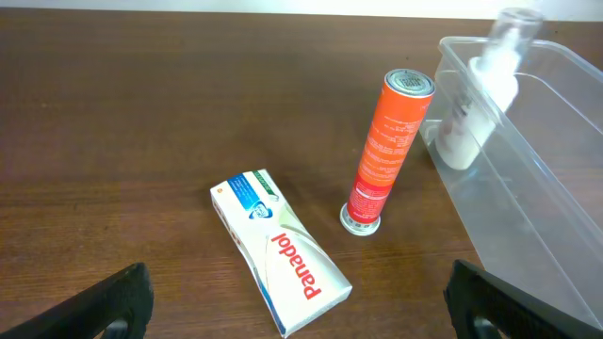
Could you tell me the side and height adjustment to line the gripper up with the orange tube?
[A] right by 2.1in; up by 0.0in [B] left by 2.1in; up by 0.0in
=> [A]
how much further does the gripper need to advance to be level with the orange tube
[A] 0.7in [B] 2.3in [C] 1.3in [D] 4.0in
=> [D]
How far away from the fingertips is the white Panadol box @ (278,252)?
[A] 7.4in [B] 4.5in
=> [B]
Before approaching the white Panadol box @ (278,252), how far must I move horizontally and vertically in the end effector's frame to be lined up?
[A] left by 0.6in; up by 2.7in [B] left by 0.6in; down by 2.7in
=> [B]
